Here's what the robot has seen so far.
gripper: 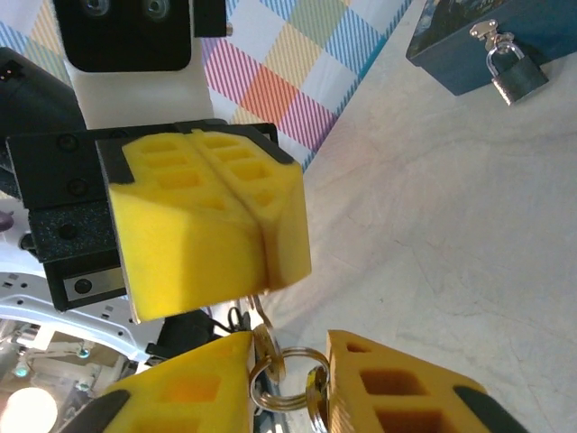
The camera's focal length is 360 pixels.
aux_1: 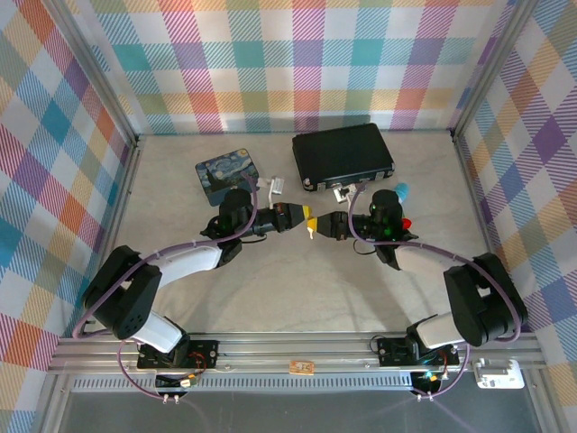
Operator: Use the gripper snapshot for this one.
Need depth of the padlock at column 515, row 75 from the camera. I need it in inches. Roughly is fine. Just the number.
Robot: 12
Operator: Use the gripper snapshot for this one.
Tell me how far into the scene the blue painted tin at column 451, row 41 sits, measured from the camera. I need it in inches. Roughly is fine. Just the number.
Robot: 12
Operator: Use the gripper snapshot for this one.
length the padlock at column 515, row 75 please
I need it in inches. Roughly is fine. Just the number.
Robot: 2
